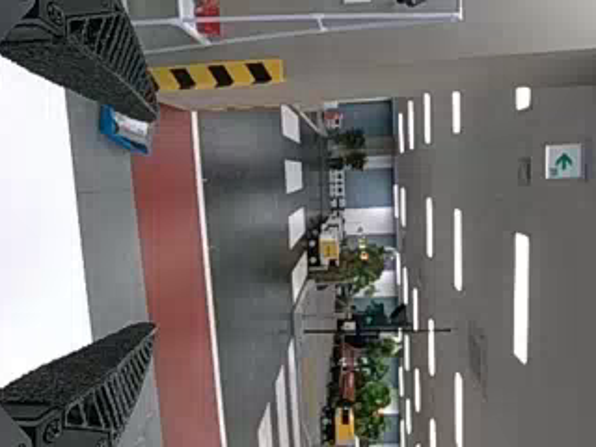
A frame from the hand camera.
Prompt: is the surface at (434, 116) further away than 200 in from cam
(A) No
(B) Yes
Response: B

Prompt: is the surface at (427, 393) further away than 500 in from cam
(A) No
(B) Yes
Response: A

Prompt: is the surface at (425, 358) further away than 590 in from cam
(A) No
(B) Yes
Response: A

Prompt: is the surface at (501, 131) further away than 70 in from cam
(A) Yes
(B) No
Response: A

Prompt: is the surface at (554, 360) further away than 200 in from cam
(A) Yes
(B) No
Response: B

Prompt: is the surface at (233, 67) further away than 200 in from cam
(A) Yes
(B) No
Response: B

